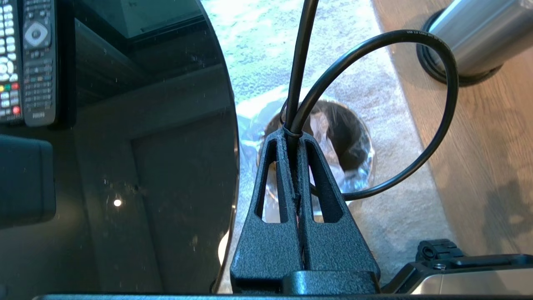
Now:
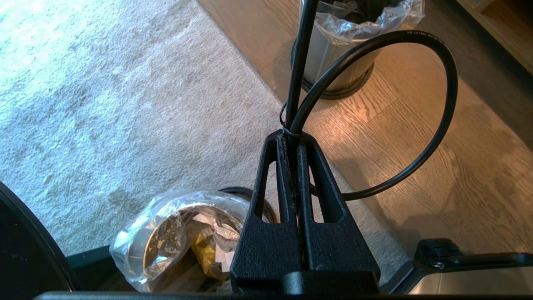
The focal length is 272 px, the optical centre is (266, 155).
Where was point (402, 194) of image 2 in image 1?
[478, 197]
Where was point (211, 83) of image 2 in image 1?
[335, 25]
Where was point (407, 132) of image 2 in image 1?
[507, 142]
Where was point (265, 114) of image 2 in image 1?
[375, 72]
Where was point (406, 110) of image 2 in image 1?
[516, 121]
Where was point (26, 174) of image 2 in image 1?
hidden
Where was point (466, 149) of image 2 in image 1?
out of view
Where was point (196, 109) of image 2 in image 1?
[311, 43]
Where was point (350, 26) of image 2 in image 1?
out of view
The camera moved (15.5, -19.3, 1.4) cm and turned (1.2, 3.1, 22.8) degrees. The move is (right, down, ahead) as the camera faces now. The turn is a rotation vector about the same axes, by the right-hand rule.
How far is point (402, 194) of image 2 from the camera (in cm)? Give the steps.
Same point in image 1: (478, 197)
Lens distortion: small
Without the rotation = (478, 197) rotated by (-1.2, -3.1, -22.8) degrees = (456, 122)
Parallax in y = 122 - 194 = -72 px
Pixels from centre = 122 - 155 = -33 px
Depth = (focal length * move down - pixels from centre * move ahead) / parallax = (272 * (-19.3) - (-33) * 1.4) / (-72) = (-5249.6 - (-46.2)) / (-72) = -5203.4 / (-72) = 72.3 cm
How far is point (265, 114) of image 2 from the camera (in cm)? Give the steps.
Same point in image 1: (375, 72)
Lens distortion: small
Without the rotation = (375, 72) rotated by (-1.2, -3.1, -22.8) degrees = (320, 47)
Parallax in y = 47 - 114 = -67 px
Pixels from centre = 47 - 155 = -108 px
Depth = (focal length * move down - pixels from centre * move ahead) / parallax = (272 * (-19.3) - (-108) * 1.4) / (-67) = (-5249.6 - (-151.2)) / (-67) = -5098.4 / (-67) = 76.1 cm
